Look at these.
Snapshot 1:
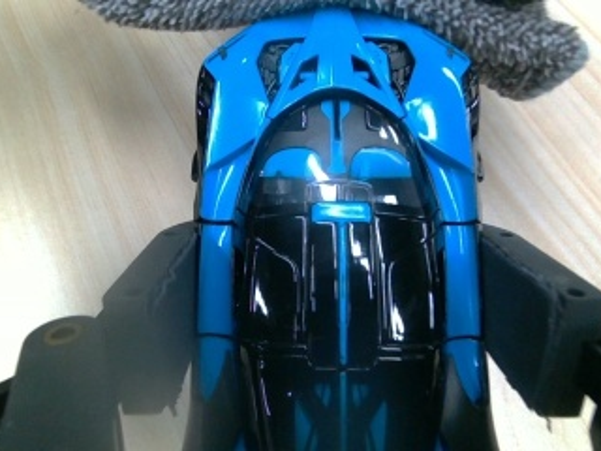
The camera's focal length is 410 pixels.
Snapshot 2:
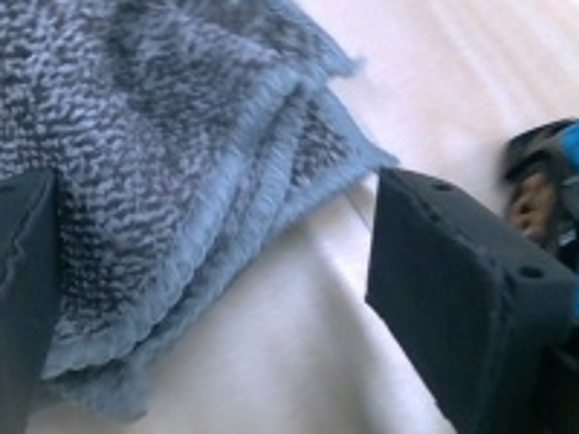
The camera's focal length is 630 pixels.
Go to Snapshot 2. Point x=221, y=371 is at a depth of 12.2 centimetres.
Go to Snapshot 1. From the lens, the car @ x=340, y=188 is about 7.9 centimetres away.
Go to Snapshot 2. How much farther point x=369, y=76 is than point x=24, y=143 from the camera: 5.8 centimetres.
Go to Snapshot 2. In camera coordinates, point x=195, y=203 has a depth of 9.2 centimetres.
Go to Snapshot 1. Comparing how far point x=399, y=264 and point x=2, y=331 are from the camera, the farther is point x=2, y=331.
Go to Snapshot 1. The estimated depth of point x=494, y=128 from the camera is 16.8 centimetres.
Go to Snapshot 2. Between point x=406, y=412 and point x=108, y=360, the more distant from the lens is point x=406, y=412.
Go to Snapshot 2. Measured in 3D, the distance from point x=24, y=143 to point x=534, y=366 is 7.3 centimetres.
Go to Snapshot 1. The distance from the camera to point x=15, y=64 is 18.9 centimetres.
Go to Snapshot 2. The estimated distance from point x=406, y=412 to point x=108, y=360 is 6.1 centimetres.
